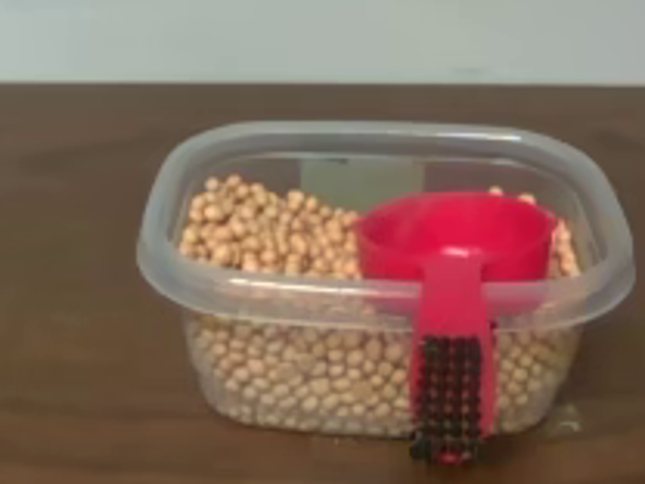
Question: Could you tell me how far apart the red scoop at 454,280 and the spot at pixel 125,51 really are? Reply in plain English.
Answer: From the red scoop at 454,280 to the spot at pixel 125,51 it is 36 centimeters.

Question: How long would a straight line from the spot at pixel 243,91 to the spot at pixel 249,44 be? Reply in plain English.
Answer: The direct distance between the spot at pixel 243,91 and the spot at pixel 249,44 works out to 3 centimeters.

Question: Roughly how much farther back than the spot at pixel 190,200 is the spot at pixel 125,51? Reply in plain English.
Answer: The range offset of the spot at pixel 125,51 beyond the spot at pixel 190,200 is 24 centimeters.

Question: Is the red scoop at 454,280 more distant from the camera than 70 centimeters?
Answer: No.

